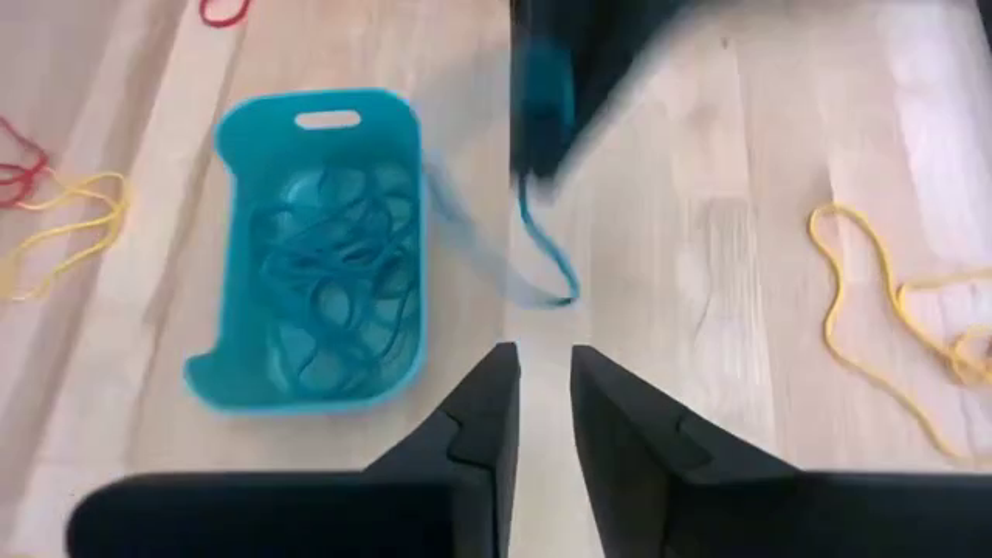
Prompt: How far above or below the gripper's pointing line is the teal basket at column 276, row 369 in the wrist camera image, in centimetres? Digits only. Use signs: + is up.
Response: -7.8

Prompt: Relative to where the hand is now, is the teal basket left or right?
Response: left

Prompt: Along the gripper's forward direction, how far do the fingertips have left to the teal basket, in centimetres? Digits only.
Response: 13.3

